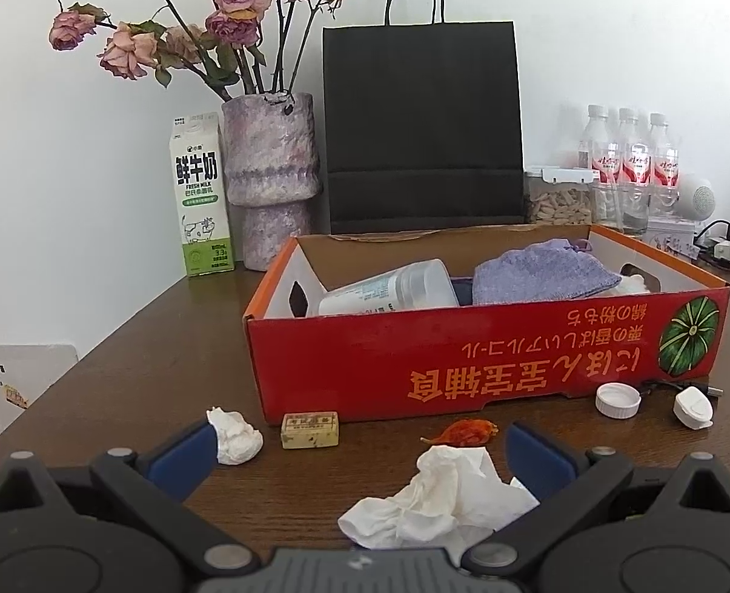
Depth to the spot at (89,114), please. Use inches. 25.7 in.
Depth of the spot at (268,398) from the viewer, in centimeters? 25.5 cm.
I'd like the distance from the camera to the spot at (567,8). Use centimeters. 57.2 cm.
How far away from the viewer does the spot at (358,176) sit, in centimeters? 57.0 cm.
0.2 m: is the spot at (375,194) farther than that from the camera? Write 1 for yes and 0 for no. 1
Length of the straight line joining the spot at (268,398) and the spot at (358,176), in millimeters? 384 mm.
